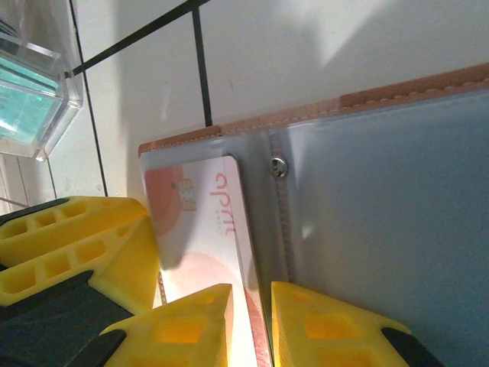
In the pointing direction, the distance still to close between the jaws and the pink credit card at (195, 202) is 1 inch.
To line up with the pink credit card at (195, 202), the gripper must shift left.
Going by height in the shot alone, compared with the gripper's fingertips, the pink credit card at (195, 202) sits higher.
